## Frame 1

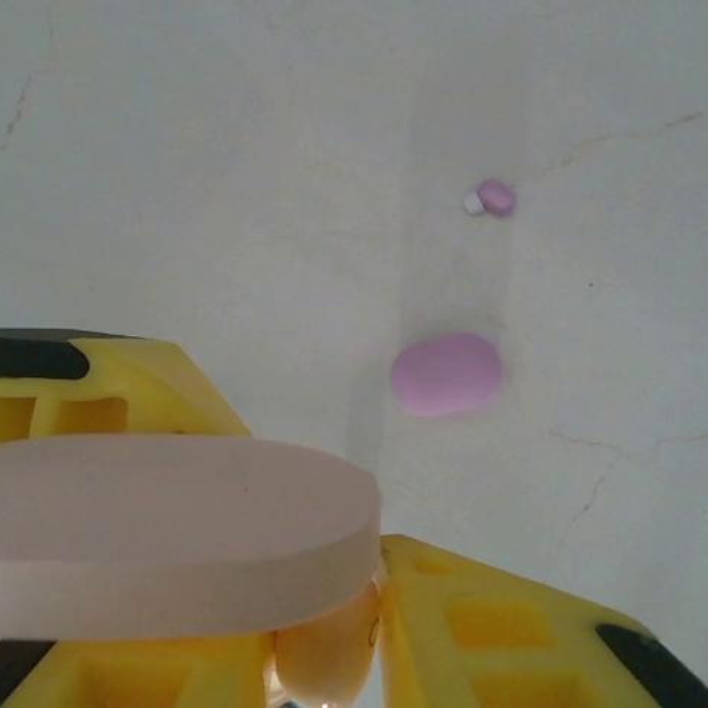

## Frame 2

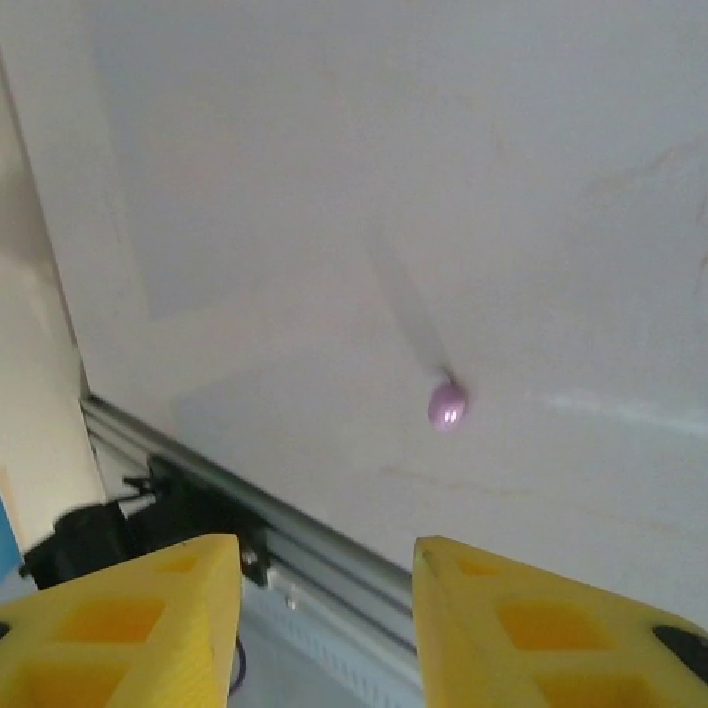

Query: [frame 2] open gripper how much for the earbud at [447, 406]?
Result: About 1.6 cm
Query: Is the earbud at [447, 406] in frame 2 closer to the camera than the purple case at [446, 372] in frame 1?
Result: Yes
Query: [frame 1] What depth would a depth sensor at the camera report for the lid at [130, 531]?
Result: About 5.9 cm
